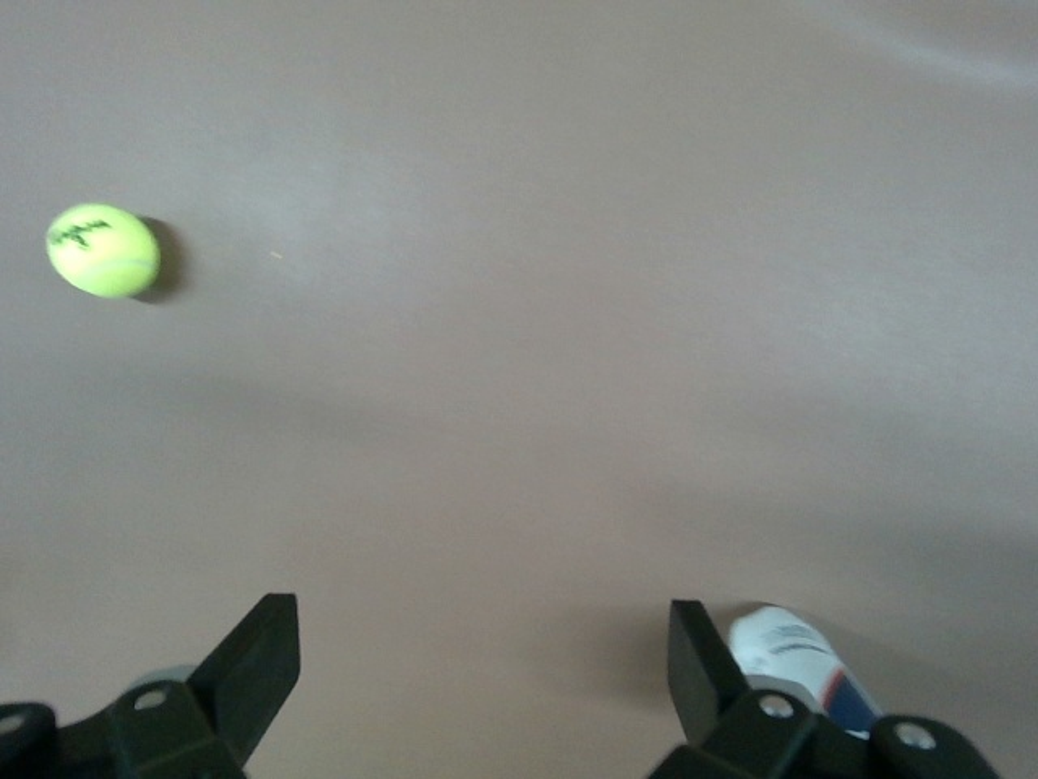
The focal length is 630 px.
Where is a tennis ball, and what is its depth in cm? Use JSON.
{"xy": [102, 250], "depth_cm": 45.4}
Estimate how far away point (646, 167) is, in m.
0.47
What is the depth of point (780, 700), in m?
0.11
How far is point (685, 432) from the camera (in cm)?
49.4
